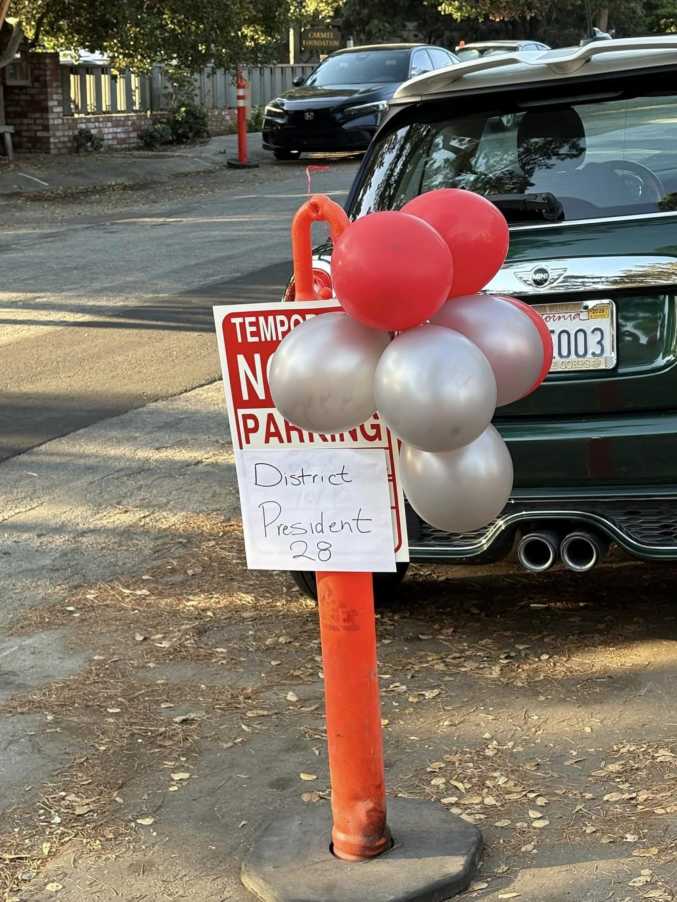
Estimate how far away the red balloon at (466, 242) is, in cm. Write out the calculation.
Opposite edges: (427, 192), (480, 291)
Actual size ≈ 25.7 cm
Apparent size = √((480 − 427)² + (291 − 192)²) = 112 px
Focal length ≈ 1260 px
Depth = focal length × actual size ÷ apparent size = 1260 × 25.7 ÷ 112 = 289.1 cm
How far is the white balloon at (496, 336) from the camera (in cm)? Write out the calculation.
Opposite edges: (449, 299), (525, 396)
Actual size ≈ 27.4 cm
Apparent size = √((525 − 449)² + (396 − 299)²) = 123 px
Depth = focal length × actual size ÷ apparent size = 1260 × 27.4 ÷ 123 = 280.7 cm
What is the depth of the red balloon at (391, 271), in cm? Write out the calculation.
Opposite edges: (331, 271), (453, 271)
Actual size ≈ 25.5 cm
Apparent size = 453 − 331 = 122 px
Depth = focal length × actual size ÷ apparent size = 1260 × 25.5 ÷ 122 = 263.4 cm
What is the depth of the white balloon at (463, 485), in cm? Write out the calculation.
Opposite edges: (401, 478), (513, 478)
Actual size ≈ 24.8 cm
Apparent size = 513 − 401 = 112 px
Depth = focal length × actual size ÷ apparent size = 1260 × 24.8 ÷ 112 = 279.0 cm
